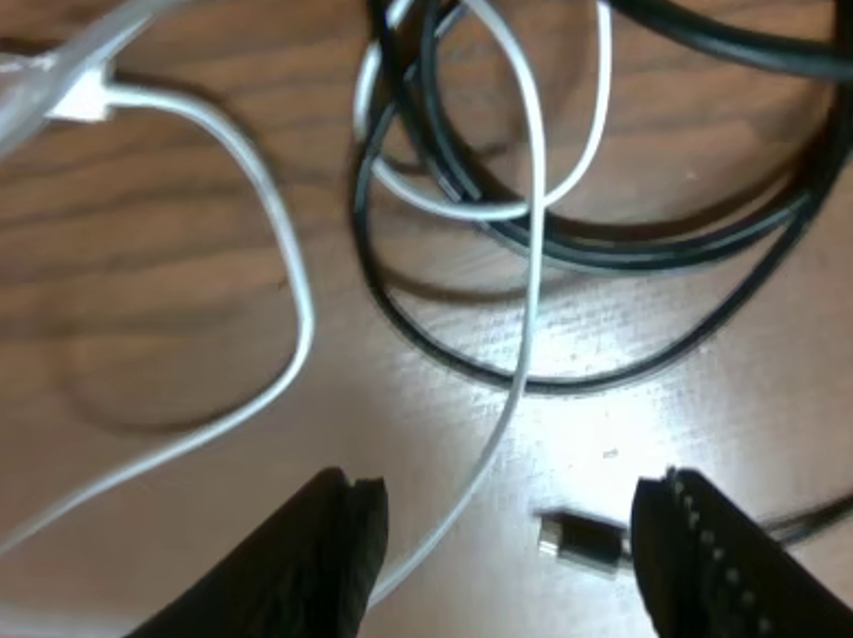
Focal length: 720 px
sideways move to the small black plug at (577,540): 2.2 centimeters right
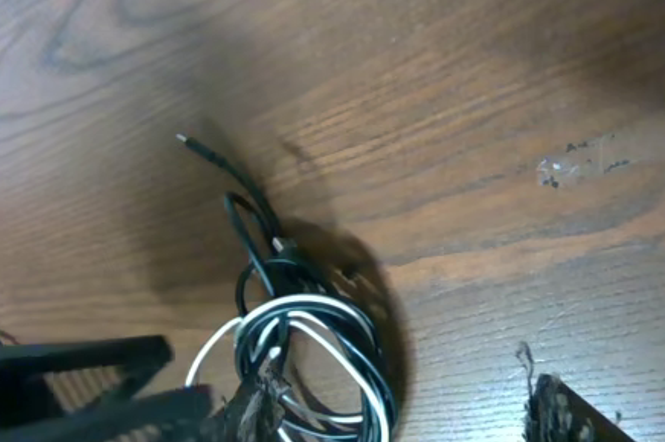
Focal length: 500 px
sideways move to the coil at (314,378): 4.5 centimeters left
